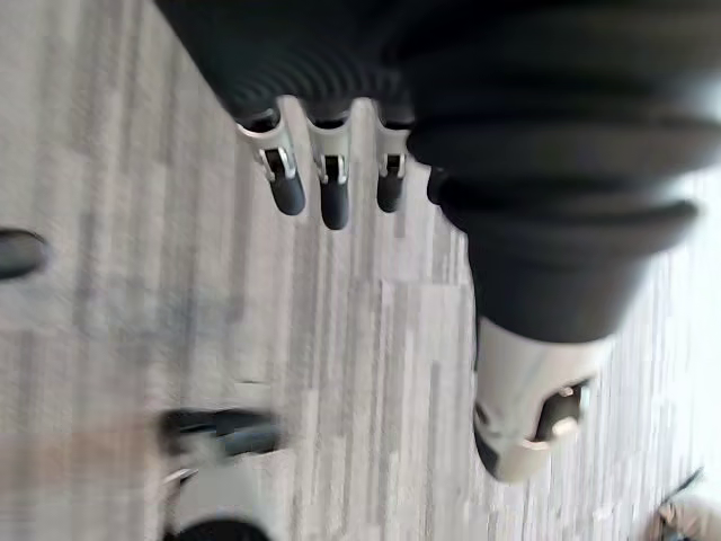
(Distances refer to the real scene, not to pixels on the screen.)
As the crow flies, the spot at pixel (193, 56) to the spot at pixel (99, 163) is 585 millimetres.
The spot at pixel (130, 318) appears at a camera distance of 527 millimetres.
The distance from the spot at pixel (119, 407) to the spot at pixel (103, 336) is 112 millimetres.
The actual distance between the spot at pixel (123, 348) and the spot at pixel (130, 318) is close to 47 millimetres.
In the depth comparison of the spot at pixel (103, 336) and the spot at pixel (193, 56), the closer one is the spot at pixel (193, 56).
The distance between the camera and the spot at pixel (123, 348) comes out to 523 millimetres.
